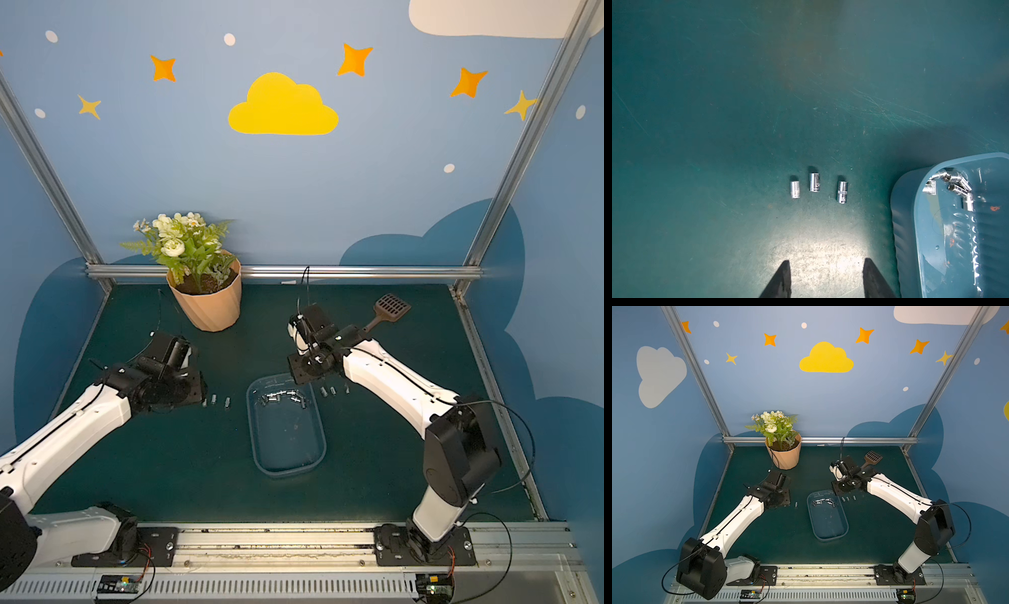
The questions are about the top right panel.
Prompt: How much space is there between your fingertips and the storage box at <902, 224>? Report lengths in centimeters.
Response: Estimated at 13.2 cm.

